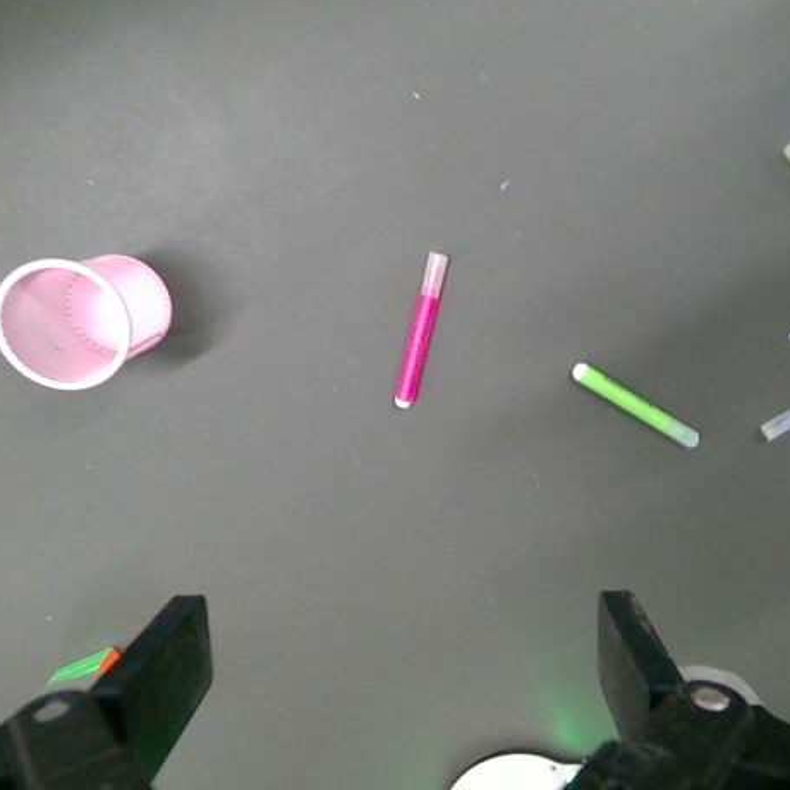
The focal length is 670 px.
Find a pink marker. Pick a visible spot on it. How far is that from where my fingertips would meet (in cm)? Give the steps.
Where the fingertips would meet: at (406, 636), depth ≈ 16.4 cm
Pink marker: at (426, 309), depth ≈ 55.4 cm
Forward = object depth - fingertip depth = 55.4 - 16.4 = 39.0 cm
Right of the fingertips ≈ -0.8 cm
Down from the fingertips ≈ -12.5 cm
Distance = √(forward² + right² + down²) = √(39.0² + (-0.8)² + (-12.5)²) = 41.0 cm
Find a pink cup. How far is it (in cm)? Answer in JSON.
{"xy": [71, 322], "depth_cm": 53.5}
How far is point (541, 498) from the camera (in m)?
0.61
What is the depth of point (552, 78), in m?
0.52
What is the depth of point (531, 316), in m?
0.57
